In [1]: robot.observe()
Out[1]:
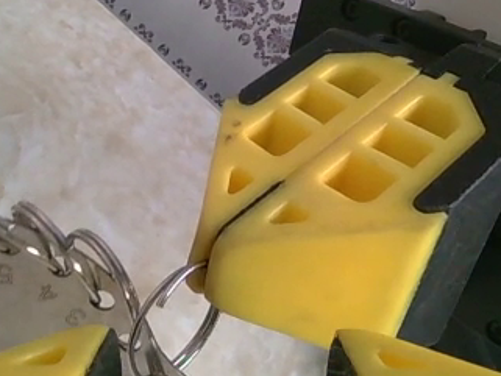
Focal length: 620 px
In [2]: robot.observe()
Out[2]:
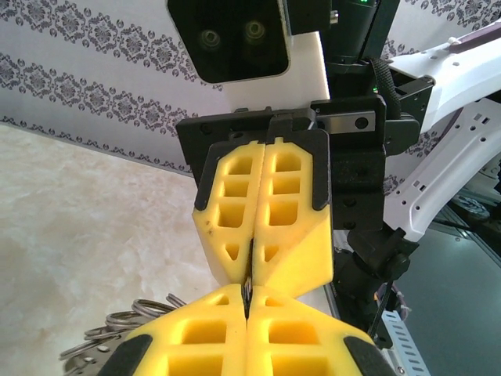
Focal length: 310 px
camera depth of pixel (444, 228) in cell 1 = 10.8 cm
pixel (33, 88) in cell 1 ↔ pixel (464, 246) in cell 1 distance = 39.7 cm
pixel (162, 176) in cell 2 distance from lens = 62.2 cm
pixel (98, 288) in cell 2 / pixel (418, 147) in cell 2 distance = 71.1 cm
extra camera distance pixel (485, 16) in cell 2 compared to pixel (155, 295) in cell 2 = 19.8 cm
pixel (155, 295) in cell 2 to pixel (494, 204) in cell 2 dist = 146.0 cm
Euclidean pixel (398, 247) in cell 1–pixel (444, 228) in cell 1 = 0.9 cm
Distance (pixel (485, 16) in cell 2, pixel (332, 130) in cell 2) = 68.1 cm
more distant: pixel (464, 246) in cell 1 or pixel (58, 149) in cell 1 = pixel (58, 149) in cell 1
